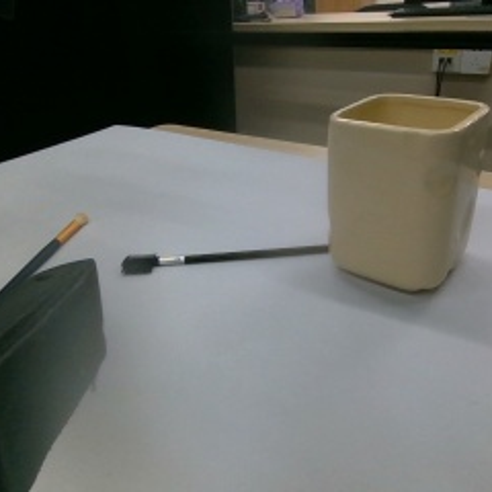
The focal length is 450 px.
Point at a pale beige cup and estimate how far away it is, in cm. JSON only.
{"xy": [404, 138], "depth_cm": 24.3}
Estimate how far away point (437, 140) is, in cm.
23.7
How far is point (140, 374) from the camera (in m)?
0.248
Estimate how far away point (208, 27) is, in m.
1.352
